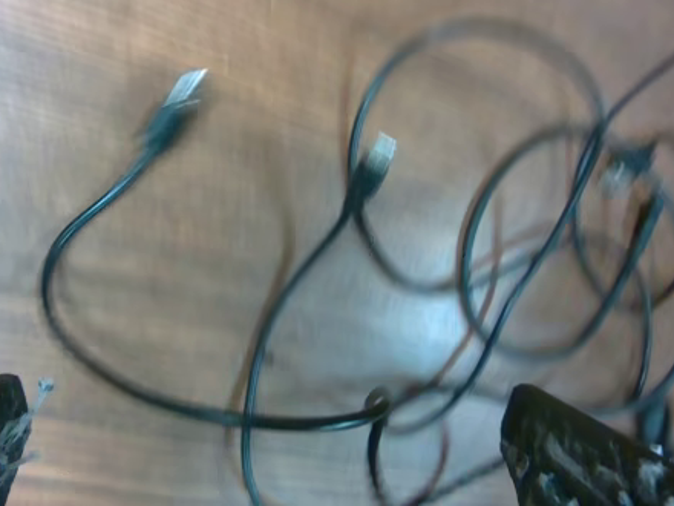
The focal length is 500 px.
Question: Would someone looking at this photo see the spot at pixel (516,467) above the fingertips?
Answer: no

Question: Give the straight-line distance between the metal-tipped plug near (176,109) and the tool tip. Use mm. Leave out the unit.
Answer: 119

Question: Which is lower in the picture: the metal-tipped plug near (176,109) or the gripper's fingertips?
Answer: the gripper's fingertips

